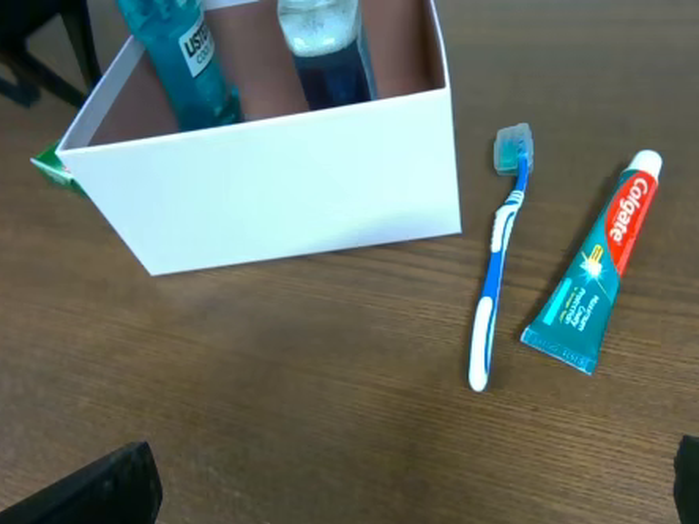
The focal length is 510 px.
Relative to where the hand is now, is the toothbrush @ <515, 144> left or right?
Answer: right
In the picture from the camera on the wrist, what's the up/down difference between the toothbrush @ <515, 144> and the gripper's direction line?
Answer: 16mm up
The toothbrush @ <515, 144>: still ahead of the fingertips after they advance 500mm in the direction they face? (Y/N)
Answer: N
